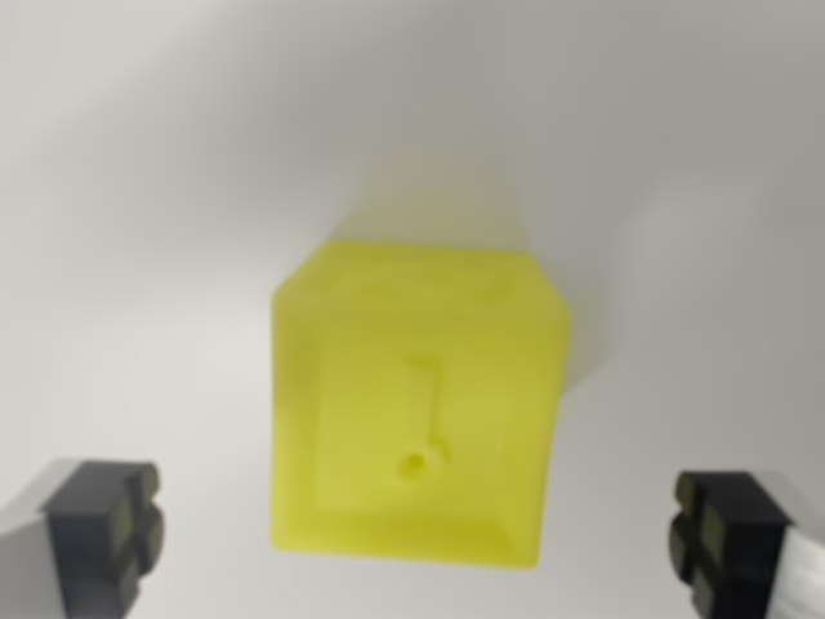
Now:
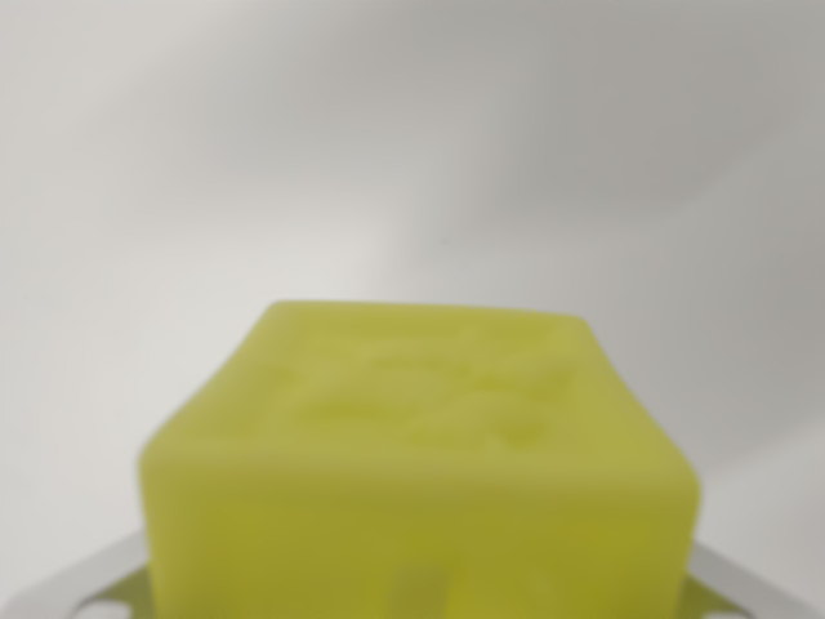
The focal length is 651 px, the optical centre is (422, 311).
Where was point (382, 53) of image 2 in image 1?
[370, 35]
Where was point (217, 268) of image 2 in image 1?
[151, 311]
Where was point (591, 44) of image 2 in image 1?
[649, 30]
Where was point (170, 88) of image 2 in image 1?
[88, 76]
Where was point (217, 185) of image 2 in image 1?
[151, 204]
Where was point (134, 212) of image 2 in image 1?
[43, 237]
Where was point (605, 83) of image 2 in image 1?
[665, 82]
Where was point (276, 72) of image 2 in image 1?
[229, 58]
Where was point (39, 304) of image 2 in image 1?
out of view
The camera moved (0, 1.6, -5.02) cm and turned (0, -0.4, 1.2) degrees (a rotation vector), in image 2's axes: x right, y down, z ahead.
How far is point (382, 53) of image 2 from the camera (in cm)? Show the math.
Same point in image 1: (370, 35)
Lens distortion: small
With the camera's turn undone = (370, 35) rotated by (0, 0.4, -1.2) degrees = (369, 36)
Parallax in y = 36 - 53 = -17 px
Pixels from centre = 36 - 311 = -275 px
Depth = (focal length · move down - pixels from centre · move ahead) / parallax = (651 · 1.6 - (-275) · (-5.02)) / (-17) = (1041.6 - 1380.5) / (-17) = -338.9 / (-17) = 19.9 cm
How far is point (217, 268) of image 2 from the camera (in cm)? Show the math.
Same point in image 1: (151, 311)
Lens distortion: small
With the camera's turn undone = (151, 311) rotated by (0, 0.4, -1.2) degrees = (156, 317)
Parallax in x = 156 - 217 = -61 px
Pixels from centre = 156 - 422 = -266 px
Depth = (focal length · move right - pixels from centre · move ahead) / parallax = (651 · 0 - (-266) · (-5.02)) / (-61) = (0 - 1335.32) / (-61) = -1335.32 / (-61) = 21.9 cm
